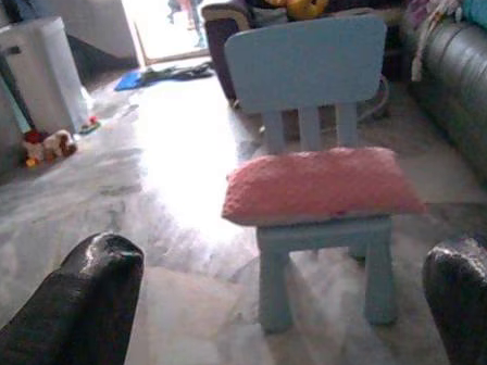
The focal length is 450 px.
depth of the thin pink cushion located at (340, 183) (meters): 0.942
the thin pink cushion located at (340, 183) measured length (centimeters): 38.3
